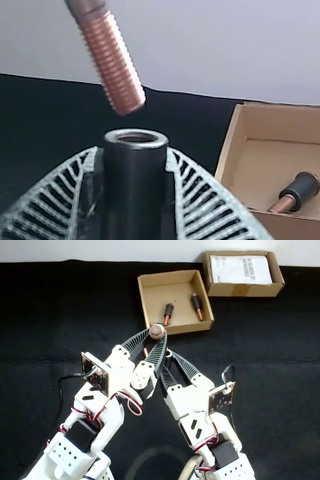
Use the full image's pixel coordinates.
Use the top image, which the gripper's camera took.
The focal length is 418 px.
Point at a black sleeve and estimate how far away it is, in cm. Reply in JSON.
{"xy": [134, 193], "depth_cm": 12.4}
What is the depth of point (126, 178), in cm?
12.4
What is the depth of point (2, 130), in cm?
50.4
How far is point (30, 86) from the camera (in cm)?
63.0
